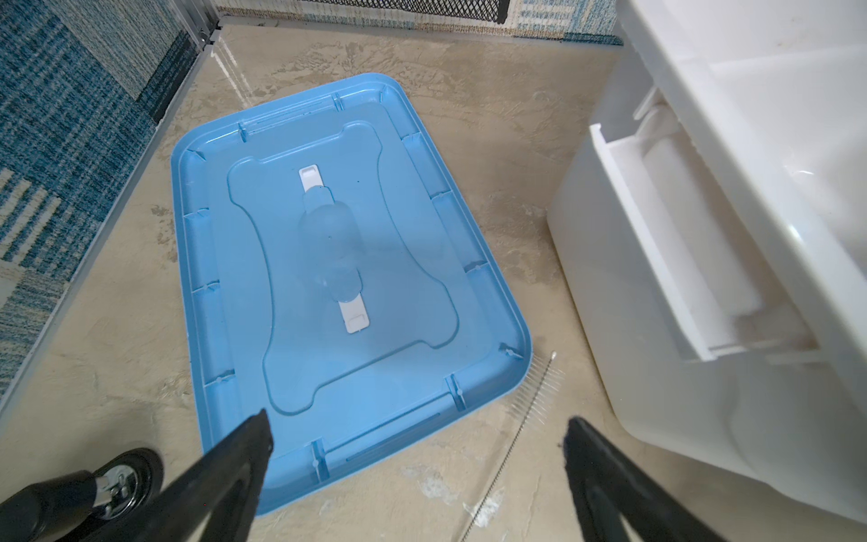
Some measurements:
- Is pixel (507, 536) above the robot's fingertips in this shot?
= no
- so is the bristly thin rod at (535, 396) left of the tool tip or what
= no
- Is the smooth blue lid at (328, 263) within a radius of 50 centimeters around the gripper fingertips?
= yes
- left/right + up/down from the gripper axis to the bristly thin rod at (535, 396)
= 9.3 centimeters to the right, 10.1 centimeters down
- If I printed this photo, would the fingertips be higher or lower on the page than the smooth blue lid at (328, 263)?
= lower
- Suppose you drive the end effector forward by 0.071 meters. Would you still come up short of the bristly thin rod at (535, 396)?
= yes
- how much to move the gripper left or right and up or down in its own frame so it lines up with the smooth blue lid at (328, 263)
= 7.4 centimeters to the left, 3.3 centimeters down
